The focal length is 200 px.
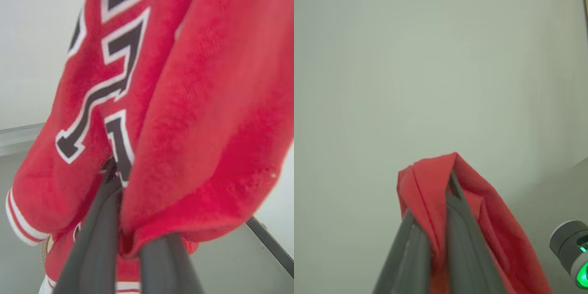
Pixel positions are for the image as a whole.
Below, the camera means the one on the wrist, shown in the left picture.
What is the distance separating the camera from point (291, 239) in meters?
0.66

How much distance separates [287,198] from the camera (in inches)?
25.89

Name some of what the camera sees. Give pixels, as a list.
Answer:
- cloth (192, 122)

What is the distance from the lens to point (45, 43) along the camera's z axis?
549 mm

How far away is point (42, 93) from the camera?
0.61m

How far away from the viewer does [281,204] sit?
674mm
